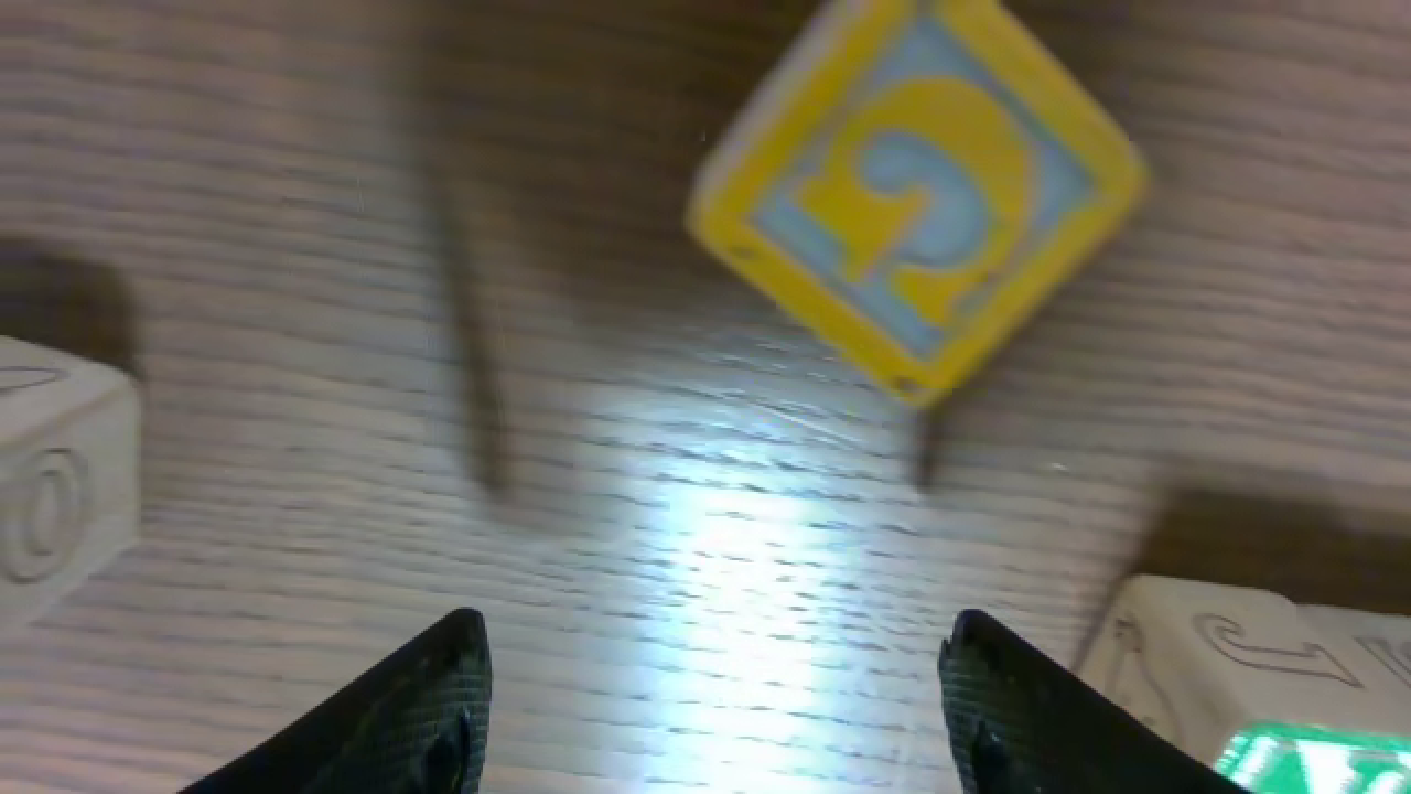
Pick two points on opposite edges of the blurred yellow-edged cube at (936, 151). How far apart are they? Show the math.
Real size ≈ 3.0 cm
Edges: (783, 305), (1042, 46)
Size in the image = √((1042 − 783)² + (305 − 46)²) = 366 px
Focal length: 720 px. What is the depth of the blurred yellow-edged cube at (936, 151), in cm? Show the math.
Depth = focal length × real size ÷ size in the image = 720 × 3.0 ÷ 366 = 5.9 cm
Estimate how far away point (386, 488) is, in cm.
11.0
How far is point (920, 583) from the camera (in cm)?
11.7
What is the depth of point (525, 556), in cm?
11.6
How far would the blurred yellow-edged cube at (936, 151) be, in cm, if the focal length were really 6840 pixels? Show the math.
Depth = focal length × real size ÷ size in the image = 6840 × 3.0 ÷ 366 = 56.1 cm
